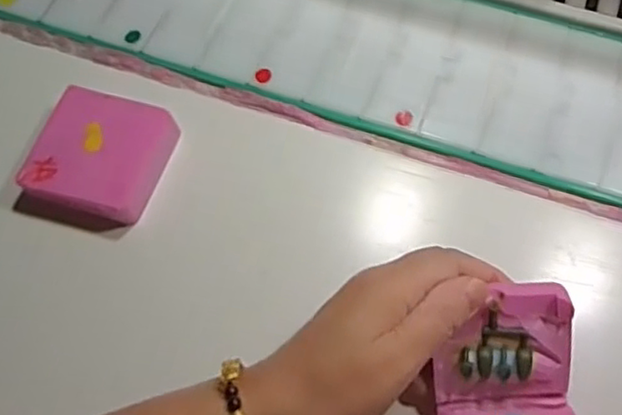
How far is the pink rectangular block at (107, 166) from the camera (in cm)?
37.6
